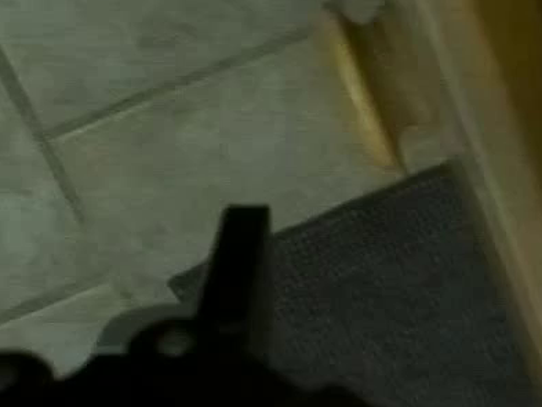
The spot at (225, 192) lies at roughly 104 cm from the camera.
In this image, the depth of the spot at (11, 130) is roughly 100 cm.
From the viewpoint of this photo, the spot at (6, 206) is 104 cm away.
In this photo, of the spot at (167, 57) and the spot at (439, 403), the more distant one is the spot at (439, 403).
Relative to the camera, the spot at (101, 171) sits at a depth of 103 cm.
